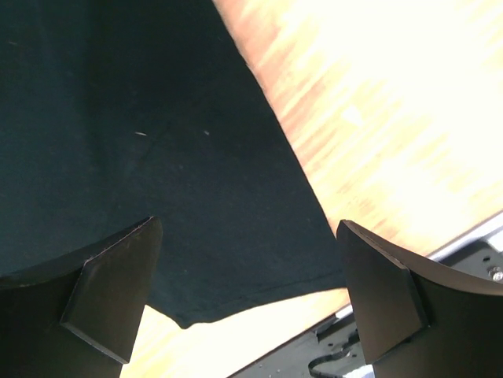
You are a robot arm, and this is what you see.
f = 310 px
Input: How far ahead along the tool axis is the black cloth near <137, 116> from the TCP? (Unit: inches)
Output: That'd be 3.1 inches.
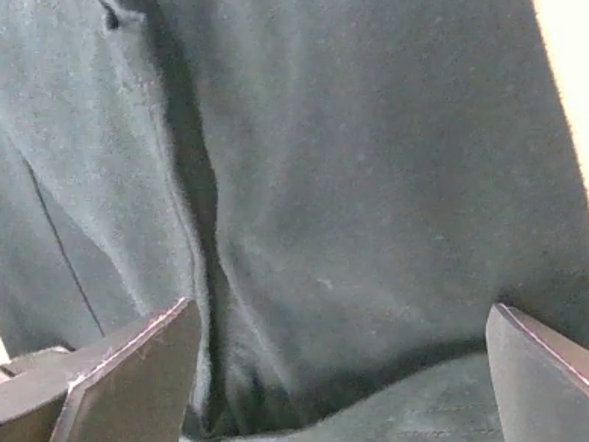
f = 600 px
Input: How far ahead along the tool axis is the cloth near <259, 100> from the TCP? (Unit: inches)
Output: That'd be 2.1 inches.
